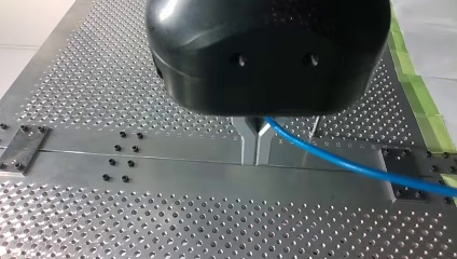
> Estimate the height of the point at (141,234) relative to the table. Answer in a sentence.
It's 0.000 meters up.
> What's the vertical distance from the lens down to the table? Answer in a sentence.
It's 0.436 meters up.
